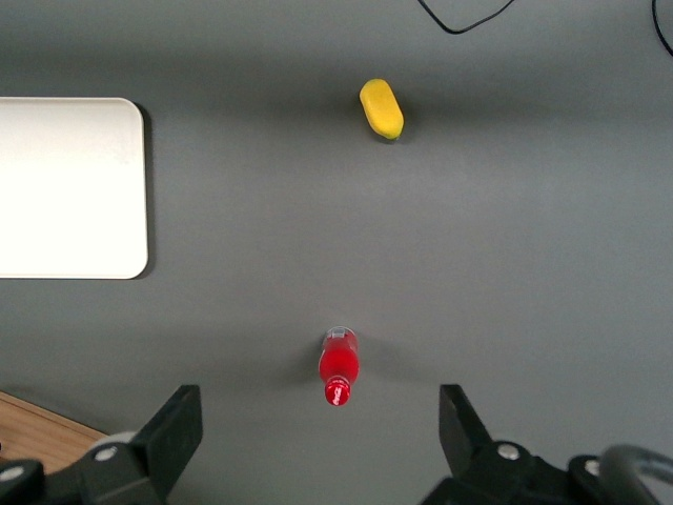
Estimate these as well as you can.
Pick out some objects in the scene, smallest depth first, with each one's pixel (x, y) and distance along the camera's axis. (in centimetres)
1. red bottle: [339, 367]; 48.9 cm
2. white rectangular tray: [73, 202]; 60.7 cm

